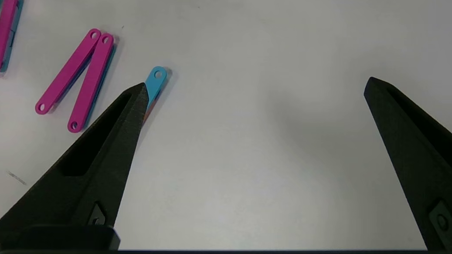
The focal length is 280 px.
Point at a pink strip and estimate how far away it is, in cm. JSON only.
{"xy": [67, 74], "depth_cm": 35.8}
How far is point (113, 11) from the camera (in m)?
0.379
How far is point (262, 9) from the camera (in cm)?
33.5
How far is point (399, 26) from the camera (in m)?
0.299
